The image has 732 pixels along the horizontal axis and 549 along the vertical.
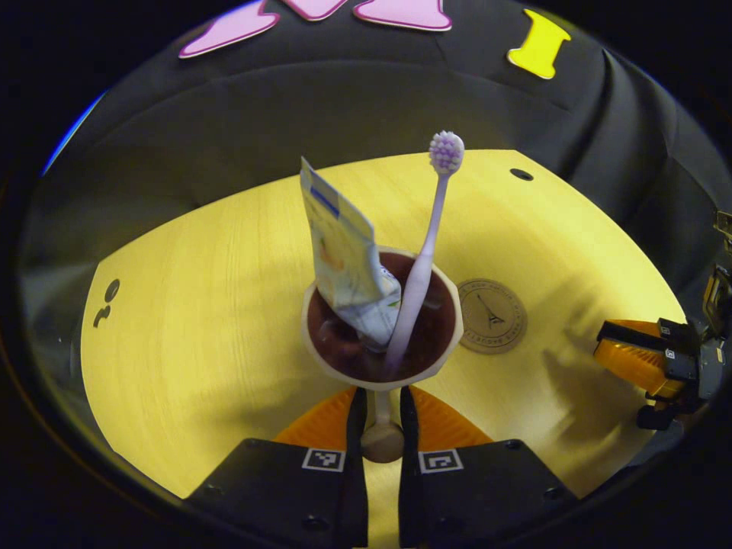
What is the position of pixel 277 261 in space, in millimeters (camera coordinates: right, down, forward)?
(-102, -17, 265)

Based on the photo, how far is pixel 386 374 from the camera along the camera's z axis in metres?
0.110

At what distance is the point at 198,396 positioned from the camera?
0.548 feet

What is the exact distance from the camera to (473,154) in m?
0.424

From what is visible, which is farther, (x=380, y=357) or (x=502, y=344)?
(x=502, y=344)

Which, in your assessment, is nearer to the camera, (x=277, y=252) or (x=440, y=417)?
(x=440, y=417)

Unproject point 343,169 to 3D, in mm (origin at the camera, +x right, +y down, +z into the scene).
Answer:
(-41, -202, 379)

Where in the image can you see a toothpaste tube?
(347, 263)

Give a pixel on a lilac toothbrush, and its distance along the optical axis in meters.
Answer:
[420, 277], 0.117 meters

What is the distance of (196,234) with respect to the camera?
306mm

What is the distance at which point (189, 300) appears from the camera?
23.7 cm

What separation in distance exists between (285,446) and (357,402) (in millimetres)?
56

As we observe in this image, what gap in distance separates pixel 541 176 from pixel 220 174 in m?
0.619

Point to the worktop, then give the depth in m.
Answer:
(203, 305), 0.232 m

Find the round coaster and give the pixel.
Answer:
(492,316)

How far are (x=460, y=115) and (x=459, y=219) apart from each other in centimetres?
24.6

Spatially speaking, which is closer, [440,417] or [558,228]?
[440,417]

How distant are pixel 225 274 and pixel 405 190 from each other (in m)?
0.278

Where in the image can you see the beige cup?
(344, 348)

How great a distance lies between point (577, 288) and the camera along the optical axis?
221mm

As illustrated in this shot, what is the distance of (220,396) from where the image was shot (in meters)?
0.171

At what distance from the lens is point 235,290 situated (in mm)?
243
